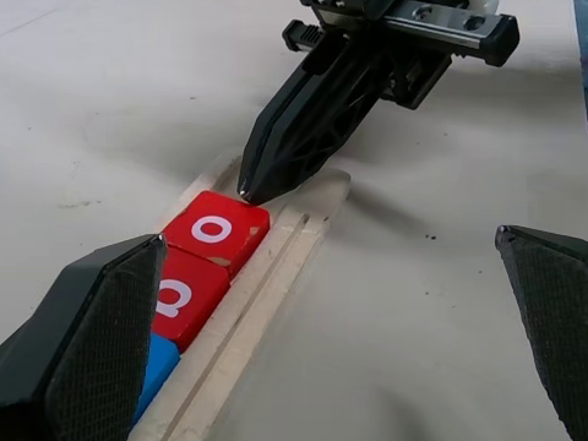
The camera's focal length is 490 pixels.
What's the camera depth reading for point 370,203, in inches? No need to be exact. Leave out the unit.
8
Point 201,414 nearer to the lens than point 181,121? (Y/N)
Y
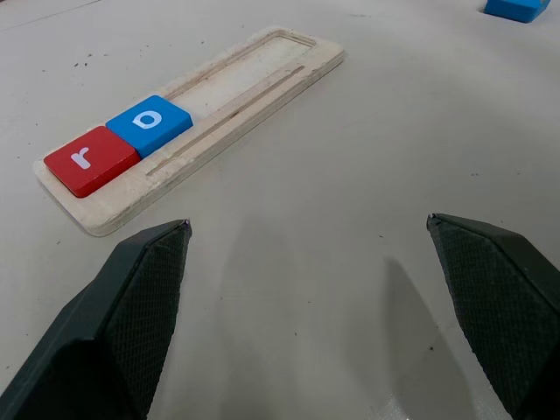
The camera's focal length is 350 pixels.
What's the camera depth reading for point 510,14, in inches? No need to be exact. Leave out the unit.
9
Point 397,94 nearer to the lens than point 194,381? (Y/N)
N
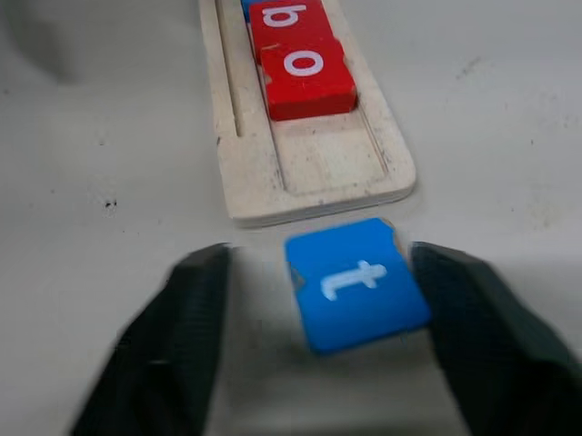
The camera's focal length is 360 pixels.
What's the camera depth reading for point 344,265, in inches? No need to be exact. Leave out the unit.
4
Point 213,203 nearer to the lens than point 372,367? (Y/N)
N
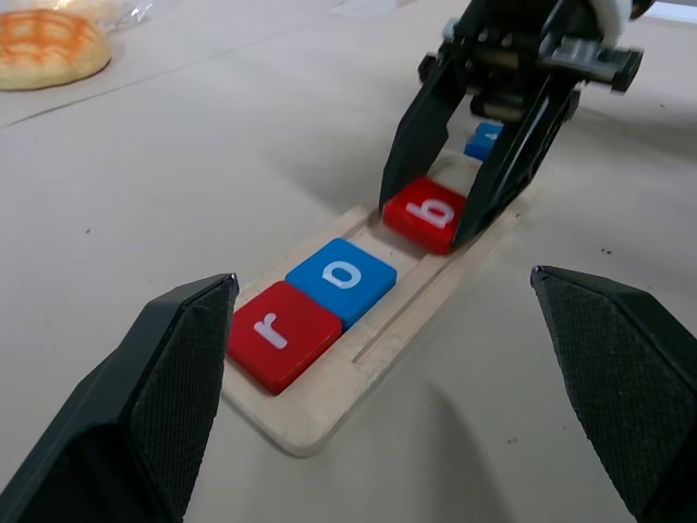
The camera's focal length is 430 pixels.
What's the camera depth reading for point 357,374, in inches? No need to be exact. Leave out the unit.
5
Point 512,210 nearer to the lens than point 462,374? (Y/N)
N
